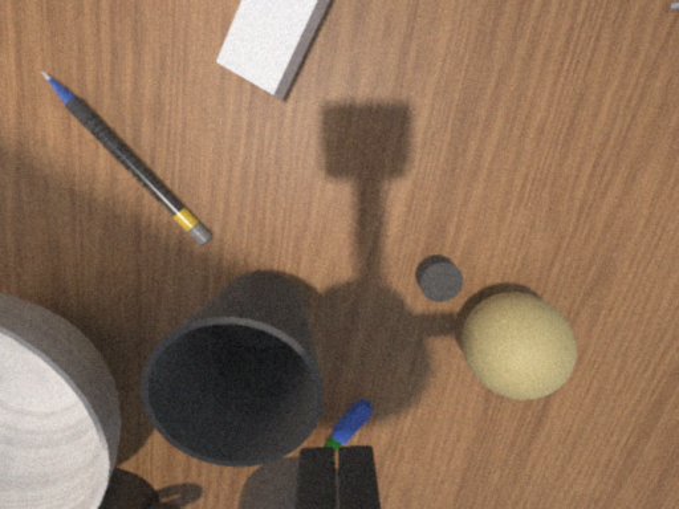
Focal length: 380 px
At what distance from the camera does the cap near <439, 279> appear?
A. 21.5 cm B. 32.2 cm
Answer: A
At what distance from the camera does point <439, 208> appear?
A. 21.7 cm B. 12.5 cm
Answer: A
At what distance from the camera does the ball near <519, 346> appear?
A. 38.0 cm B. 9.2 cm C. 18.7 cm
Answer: C
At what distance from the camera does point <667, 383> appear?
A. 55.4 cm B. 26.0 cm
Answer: B
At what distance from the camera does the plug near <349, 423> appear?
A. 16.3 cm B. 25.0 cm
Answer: B
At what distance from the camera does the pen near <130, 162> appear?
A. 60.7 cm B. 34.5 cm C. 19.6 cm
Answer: C
